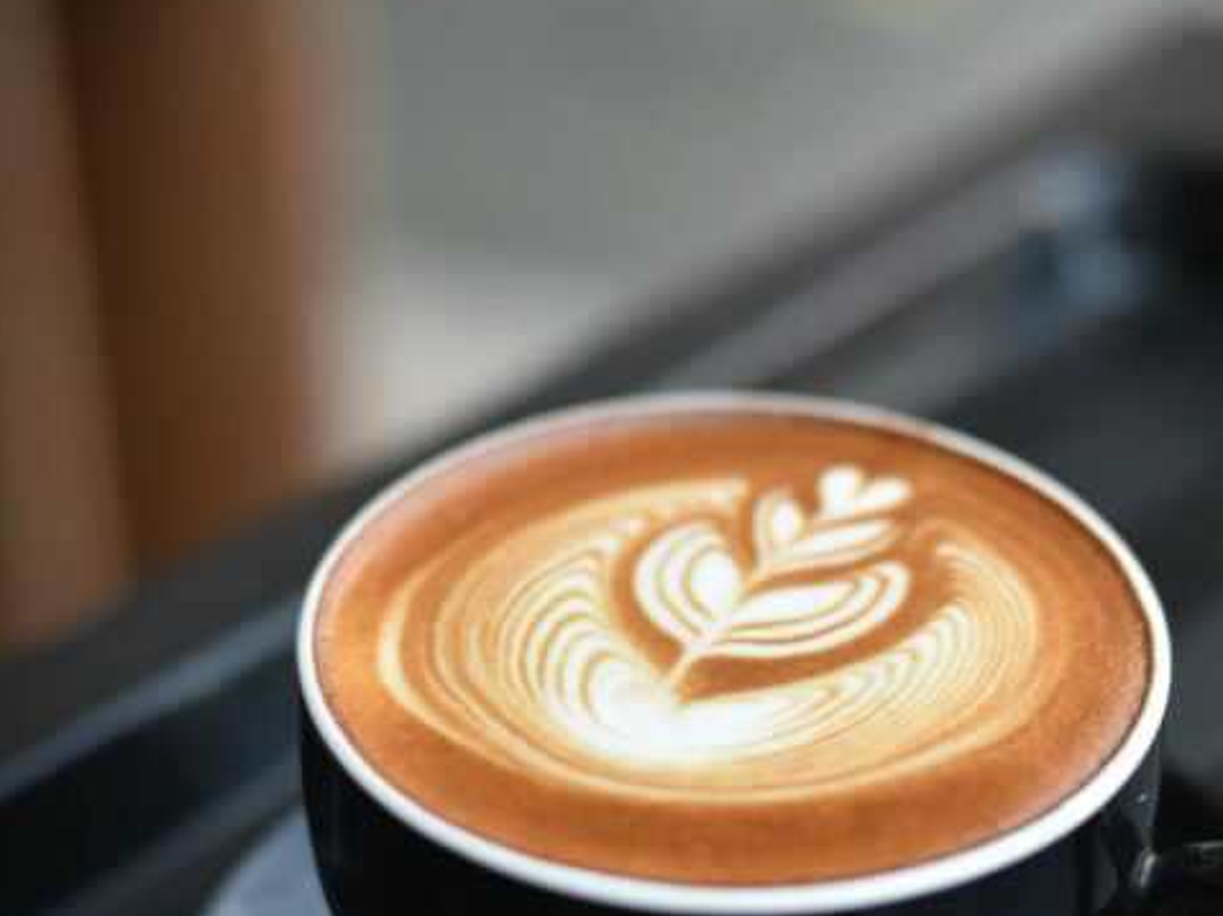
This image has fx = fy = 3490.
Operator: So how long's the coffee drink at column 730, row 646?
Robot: 10.7 cm.
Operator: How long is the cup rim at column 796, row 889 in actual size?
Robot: 10.0 cm.
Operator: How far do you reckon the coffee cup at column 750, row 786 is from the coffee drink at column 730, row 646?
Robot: 3.7 cm.
